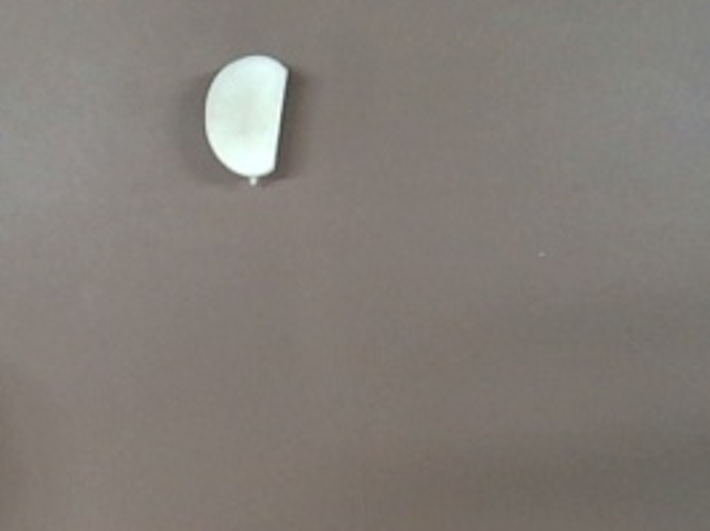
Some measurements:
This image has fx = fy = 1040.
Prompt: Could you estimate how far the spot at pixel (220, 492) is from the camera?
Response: 606 millimetres.

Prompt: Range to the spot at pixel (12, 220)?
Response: 588 millimetres.

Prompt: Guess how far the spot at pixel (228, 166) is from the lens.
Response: 579 millimetres.

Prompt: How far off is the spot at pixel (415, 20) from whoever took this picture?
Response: 603 millimetres.

